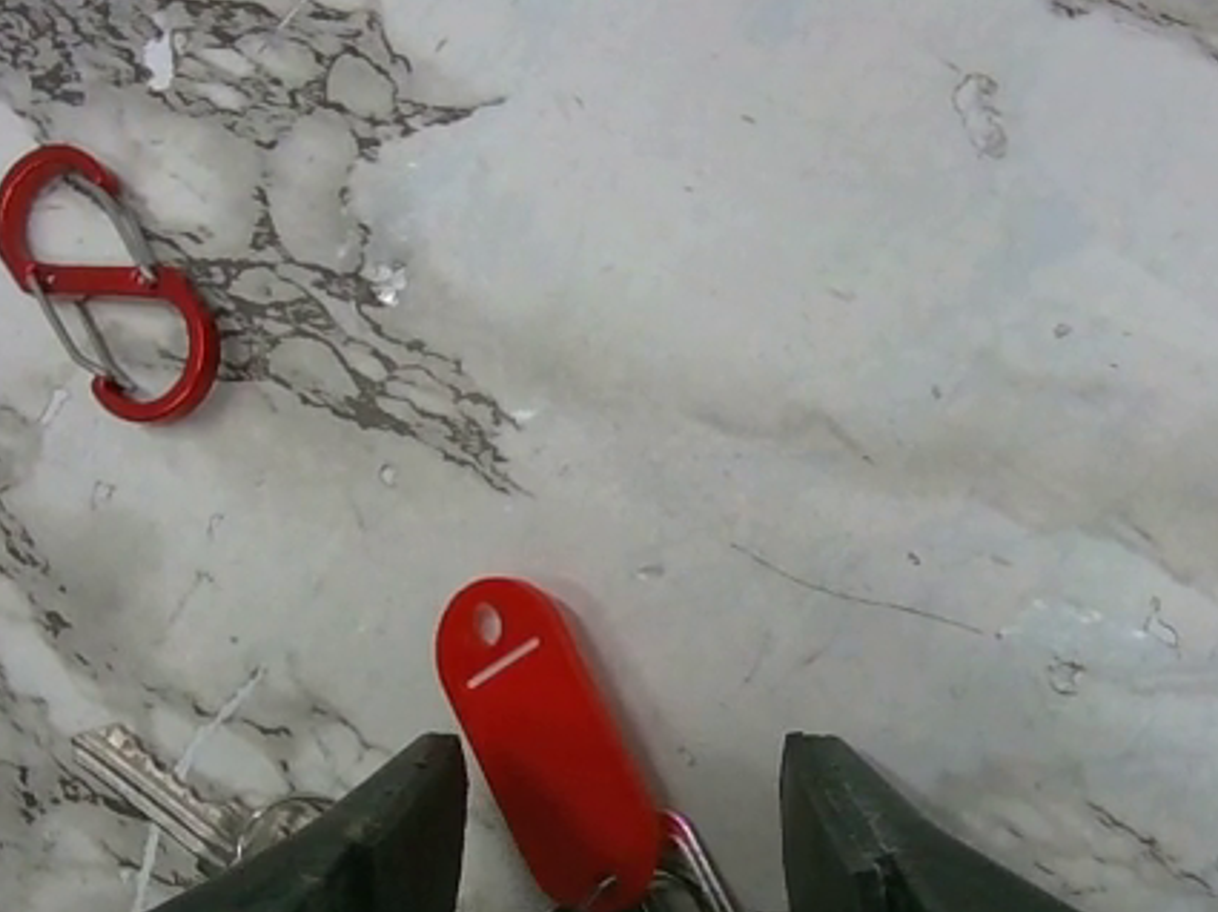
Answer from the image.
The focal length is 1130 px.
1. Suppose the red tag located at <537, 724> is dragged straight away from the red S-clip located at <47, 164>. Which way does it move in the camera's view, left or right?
right
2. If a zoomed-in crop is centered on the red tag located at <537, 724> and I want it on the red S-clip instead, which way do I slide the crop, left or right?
left
